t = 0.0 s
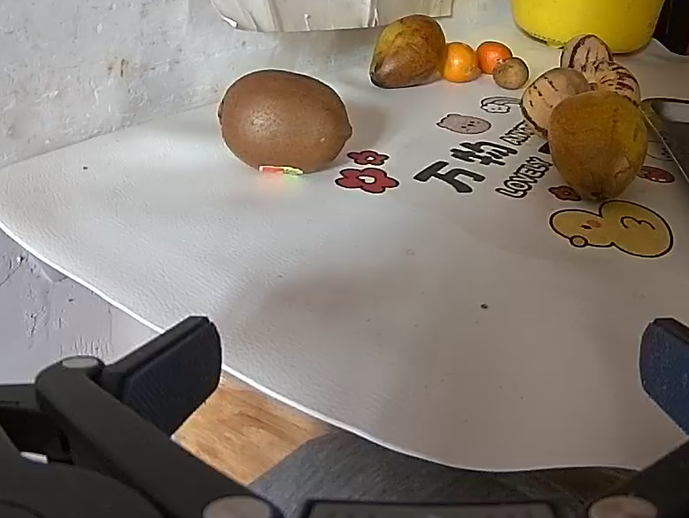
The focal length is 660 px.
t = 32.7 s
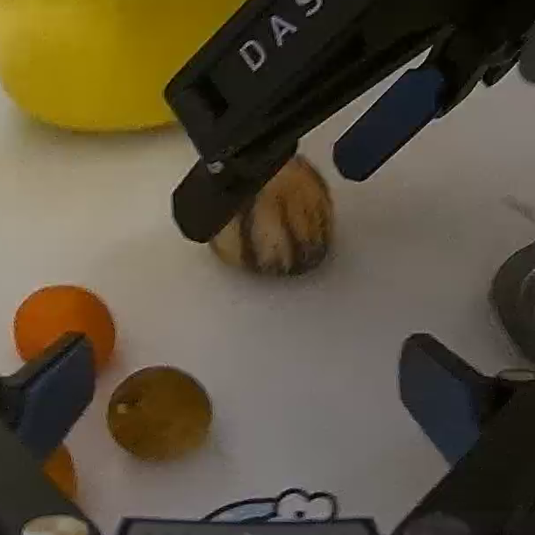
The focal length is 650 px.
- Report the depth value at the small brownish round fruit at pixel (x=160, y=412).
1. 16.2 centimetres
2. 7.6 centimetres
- 1
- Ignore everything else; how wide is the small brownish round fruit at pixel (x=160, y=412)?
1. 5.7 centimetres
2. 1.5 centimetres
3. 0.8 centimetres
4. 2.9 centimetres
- 4
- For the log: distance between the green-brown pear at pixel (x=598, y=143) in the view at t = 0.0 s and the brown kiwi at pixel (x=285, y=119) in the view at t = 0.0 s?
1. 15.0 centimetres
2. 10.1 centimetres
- 1
